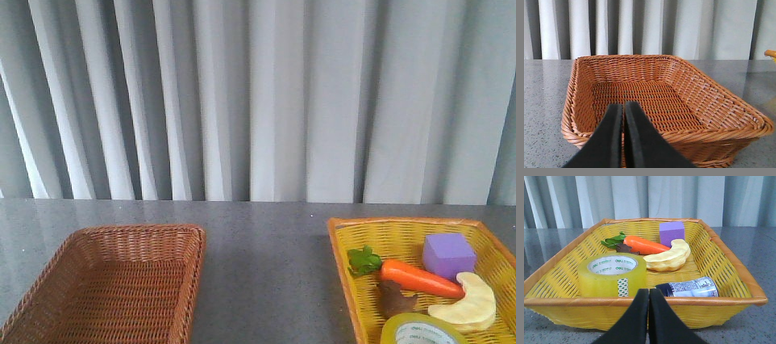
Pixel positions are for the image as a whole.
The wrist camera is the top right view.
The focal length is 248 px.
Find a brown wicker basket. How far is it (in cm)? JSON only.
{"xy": [718, 98], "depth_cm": 38.5}
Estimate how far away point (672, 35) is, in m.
0.80
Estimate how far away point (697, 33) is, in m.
0.77
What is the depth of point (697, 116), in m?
0.41
